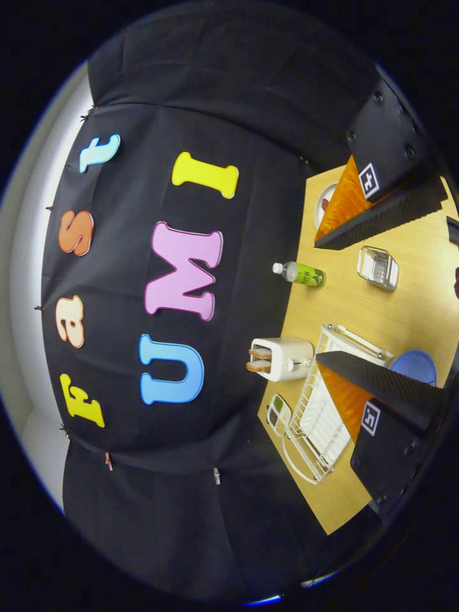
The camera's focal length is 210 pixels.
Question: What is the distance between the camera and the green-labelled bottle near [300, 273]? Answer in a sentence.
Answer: The camera is 550 millimeters from the green-labelled bottle near [300, 273].

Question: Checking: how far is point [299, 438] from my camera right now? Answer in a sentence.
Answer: It's 583 millimeters away.

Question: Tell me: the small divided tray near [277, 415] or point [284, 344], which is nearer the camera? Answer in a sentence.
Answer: Point [284, 344] is closer to the camera.

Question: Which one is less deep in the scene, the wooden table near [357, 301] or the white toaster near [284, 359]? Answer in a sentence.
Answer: The nearer one is the wooden table.

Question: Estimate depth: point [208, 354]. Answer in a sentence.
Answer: The depth is 846 millimeters.

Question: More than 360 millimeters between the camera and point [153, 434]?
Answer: yes

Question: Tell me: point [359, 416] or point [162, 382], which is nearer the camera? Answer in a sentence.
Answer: That's point [359, 416].

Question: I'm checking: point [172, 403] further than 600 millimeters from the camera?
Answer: yes

